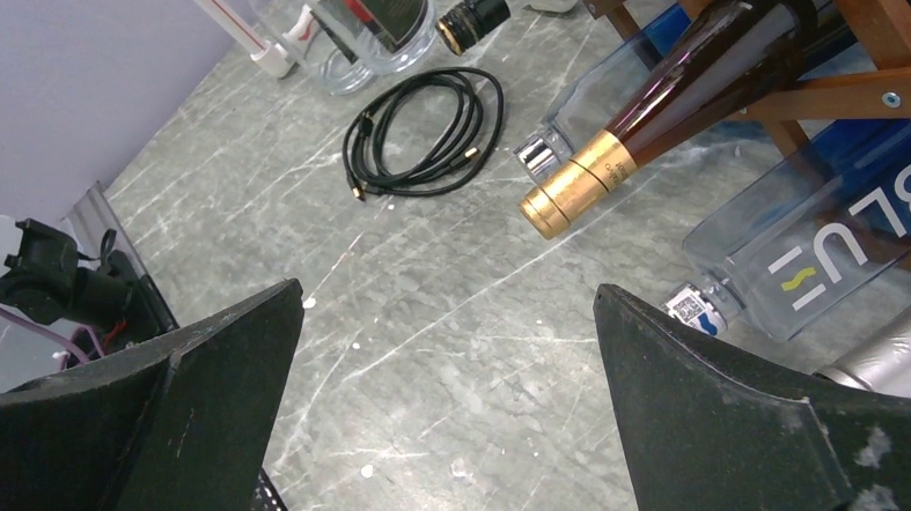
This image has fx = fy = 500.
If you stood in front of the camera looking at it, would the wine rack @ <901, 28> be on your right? No
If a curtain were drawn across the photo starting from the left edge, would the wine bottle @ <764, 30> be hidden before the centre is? No
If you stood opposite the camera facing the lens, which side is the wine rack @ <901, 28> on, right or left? Left
